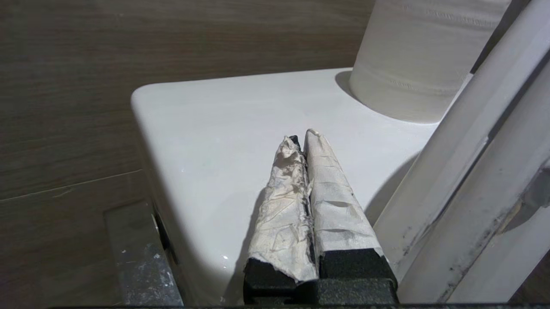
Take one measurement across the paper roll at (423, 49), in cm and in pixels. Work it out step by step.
Physical size ≈ 8.3 cm
Edge pixels: (365, 29), (472, 66)
Size in the image = sqrt((472 - 365)^2 + (66 - 29)^2) = 113 px
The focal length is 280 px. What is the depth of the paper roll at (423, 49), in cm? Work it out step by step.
Depth = focal length * physical size / size in the image = 280 * 8.3 / 113 = 20.6 cm
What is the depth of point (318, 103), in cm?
21.5
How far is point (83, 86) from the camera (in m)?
0.26
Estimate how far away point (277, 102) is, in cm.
20.3
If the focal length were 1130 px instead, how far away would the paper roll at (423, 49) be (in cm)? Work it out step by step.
Depth = focal length * physical size / size in the image = 1130 * 8.3 / 113 = 83.0 cm
